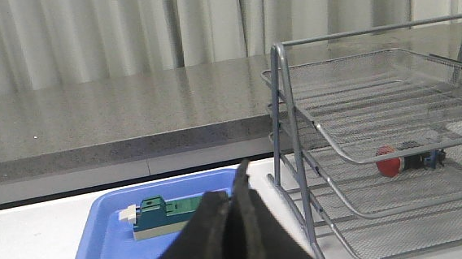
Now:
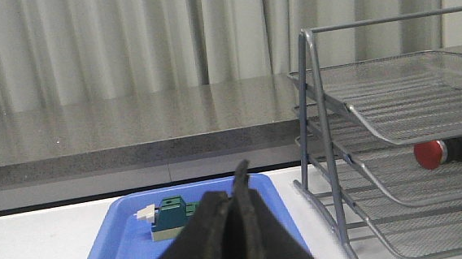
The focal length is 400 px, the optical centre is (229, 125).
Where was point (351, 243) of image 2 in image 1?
[318, 239]
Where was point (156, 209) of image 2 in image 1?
[137, 210]
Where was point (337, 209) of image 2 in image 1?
[306, 208]
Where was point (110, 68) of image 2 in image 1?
[83, 52]
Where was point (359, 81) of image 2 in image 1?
[329, 80]
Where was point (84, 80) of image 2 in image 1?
[57, 64]
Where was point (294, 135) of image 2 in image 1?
[267, 129]
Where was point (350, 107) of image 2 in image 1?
[318, 126]
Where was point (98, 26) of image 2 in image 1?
[68, 9]
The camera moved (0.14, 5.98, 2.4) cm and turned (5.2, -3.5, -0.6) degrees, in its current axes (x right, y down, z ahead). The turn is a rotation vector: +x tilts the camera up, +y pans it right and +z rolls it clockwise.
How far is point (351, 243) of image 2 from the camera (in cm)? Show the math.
Same point in image 1: (318, 239)
Lens distortion: small
With the camera's turn undone = (318, 239) rotated by (-5.2, 3.5, 0.6) degrees = (346, 283)
Parallax in y = 283 - 243 = 40 px
Pixels from centre = 283 - 125 = 158 px
Depth = (focal length * move down - pixels from centre * move ahead) / parallax = (400 * 5.98 - 158 * 2.4) / 40 = (2392 - 379.2) / 40 = 2012.8 / 40 = 50.3 cm
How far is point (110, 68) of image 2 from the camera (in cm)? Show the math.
Same point in image 1: (83, 52)
Lens distortion: small
With the camera's turn undone = (83, 52) rotated by (-5.2, 3.5, 0.6) degrees = (112, 89)
Parallax in y = 89 - 68 = 21 px
Pixels from centre = 89 - 125 = -36 px
Depth = (focal length * move down - pixels from centre * move ahead) / parallax = (400 * 5.98 - (-36) * 2.4) / 21 = (2392 - (-86.4)) / 21 = 2478.4 / 21 = 118.0 cm
